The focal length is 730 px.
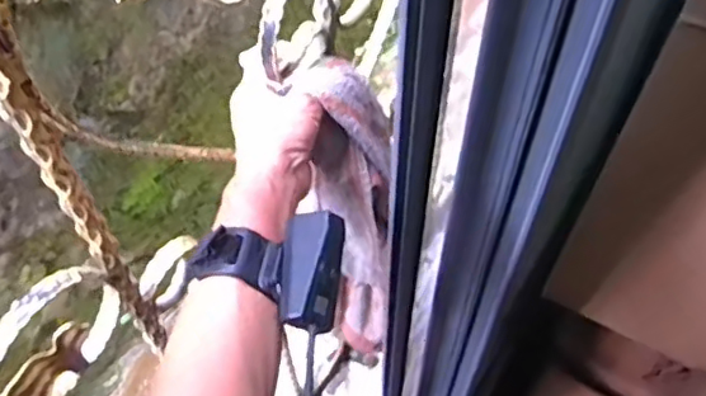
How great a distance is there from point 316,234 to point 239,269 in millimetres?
51

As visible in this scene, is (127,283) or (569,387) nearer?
(127,283)

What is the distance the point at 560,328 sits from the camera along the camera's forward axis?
125.6cm

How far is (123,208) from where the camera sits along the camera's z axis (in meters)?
1.879

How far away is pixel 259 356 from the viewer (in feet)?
1.369

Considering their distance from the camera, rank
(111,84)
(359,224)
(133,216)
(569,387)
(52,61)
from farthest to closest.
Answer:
(133,216)
(111,84)
(52,61)
(569,387)
(359,224)

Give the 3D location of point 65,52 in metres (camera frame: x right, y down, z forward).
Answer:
(-0.576, -0.291, 1.467)

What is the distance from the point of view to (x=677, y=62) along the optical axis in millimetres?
707

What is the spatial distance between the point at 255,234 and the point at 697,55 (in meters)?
0.478

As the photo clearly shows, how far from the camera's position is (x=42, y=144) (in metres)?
0.360

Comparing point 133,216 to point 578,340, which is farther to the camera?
point 133,216

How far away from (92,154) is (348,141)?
4.272ft

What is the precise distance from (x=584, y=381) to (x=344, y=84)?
90.7cm

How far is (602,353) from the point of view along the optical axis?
1249 millimetres

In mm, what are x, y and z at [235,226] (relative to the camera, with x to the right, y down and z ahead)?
(-73, 18, 457)

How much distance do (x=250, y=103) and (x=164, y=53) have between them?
128.5 centimetres

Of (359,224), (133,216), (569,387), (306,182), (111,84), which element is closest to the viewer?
(306,182)

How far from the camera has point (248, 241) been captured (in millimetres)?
449

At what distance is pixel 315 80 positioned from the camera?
53.9cm

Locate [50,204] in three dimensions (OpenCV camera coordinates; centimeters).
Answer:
(-68.2, 1.6, 164.8)

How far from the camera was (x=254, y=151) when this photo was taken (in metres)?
0.503

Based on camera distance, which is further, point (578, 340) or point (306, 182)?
point (578, 340)

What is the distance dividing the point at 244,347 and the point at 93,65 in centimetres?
130.7
